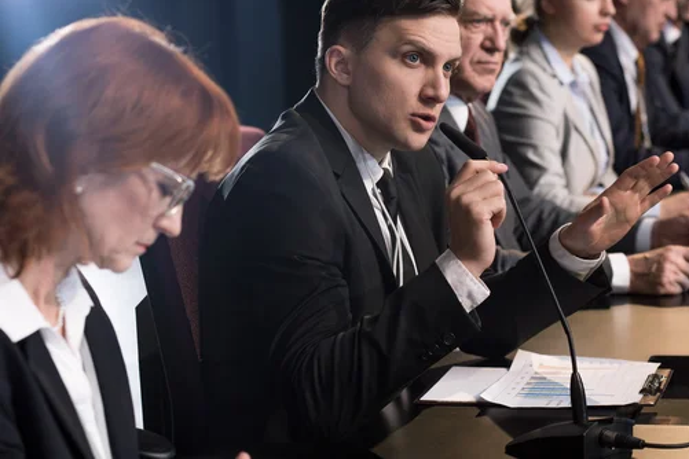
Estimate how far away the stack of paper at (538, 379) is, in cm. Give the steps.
Opposite edges: (439, 379), (648, 379)
True span ≈ 25.1 cm
Span in pixels = 648 - 439 = 209 px
Focal length ≈ 2890 px
Distance = focal length × true span / span in pixels = 2890 × 25.1 / 209 = 347.1 cm
